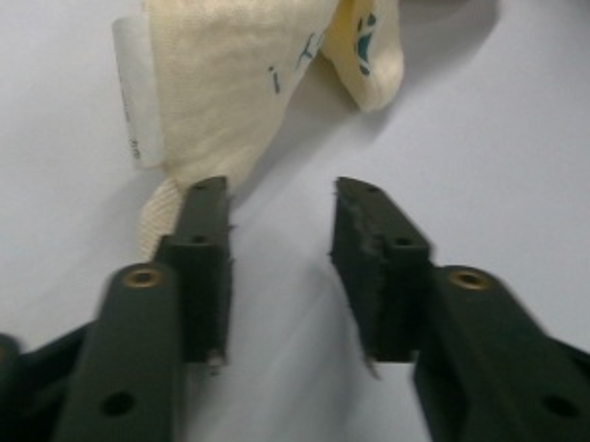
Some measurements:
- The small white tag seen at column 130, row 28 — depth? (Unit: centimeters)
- Maybe 8.1 cm.
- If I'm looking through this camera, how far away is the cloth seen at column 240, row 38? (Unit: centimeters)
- Its depth is about 8.8 cm.
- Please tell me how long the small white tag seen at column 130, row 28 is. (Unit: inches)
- I'd guess 1.1 in.
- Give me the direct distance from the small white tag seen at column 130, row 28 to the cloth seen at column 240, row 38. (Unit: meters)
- 0.022 m
